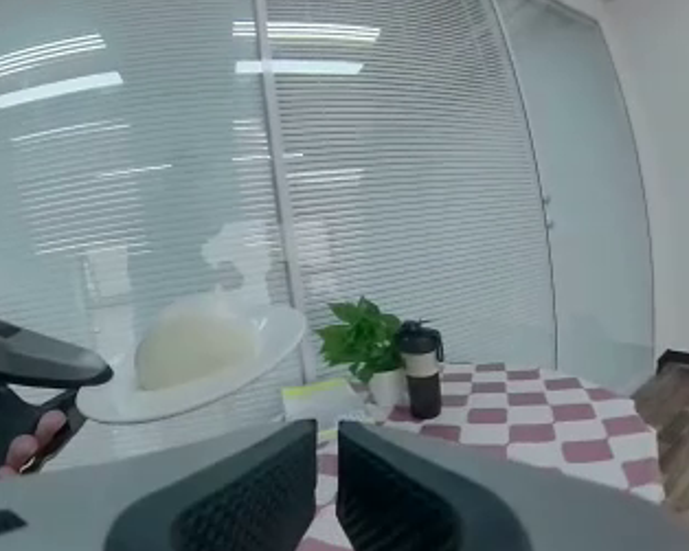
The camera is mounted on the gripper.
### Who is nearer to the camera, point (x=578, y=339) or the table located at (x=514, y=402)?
table located at (x=514, y=402)

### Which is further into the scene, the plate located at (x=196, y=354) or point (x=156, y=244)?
point (x=156, y=244)

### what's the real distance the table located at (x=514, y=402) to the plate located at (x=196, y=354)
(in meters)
0.73

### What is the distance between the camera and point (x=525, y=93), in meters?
1.29

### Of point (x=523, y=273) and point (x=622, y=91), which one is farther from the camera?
point (x=622, y=91)

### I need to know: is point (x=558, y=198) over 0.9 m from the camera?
Yes

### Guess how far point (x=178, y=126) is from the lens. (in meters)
0.87

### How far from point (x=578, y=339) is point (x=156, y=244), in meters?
1.79

